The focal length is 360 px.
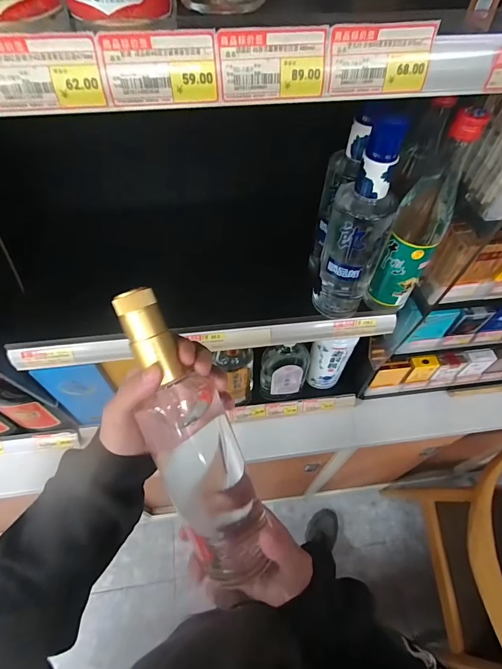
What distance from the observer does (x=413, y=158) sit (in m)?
0.415

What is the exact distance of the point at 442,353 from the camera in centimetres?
70.1

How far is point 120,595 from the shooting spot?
1.233 meters

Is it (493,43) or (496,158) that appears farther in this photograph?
(496,158)

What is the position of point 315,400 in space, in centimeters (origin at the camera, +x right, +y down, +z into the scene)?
(14.1, 14.4, 76.4)

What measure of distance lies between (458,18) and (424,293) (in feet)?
1.031

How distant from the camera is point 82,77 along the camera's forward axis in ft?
0.747

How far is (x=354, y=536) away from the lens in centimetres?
134.3

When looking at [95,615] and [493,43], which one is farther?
[95,615]

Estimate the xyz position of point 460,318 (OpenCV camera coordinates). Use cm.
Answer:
(34.2, -2.5, 57.4)

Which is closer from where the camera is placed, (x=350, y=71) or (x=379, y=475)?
(x=350, y=71)

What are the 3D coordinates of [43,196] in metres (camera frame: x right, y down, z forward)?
(-0.316, -0.211, 0.556)

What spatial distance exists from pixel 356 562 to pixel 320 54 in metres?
1.496

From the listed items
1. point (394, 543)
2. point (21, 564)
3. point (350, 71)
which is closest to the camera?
point (350, 71)

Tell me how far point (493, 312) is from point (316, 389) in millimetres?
360

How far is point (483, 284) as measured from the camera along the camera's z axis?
19.25 inches

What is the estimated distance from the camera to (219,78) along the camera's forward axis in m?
0.235

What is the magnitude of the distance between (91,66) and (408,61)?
0.681 ft

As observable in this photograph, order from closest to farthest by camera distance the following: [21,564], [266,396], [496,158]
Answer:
[21,564]
[496,158]
[266,396]

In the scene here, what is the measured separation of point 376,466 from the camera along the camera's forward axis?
1077 mm

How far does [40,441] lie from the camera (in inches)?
28.58

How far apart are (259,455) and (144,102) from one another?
0.652m

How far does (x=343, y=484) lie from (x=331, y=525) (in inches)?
10.12
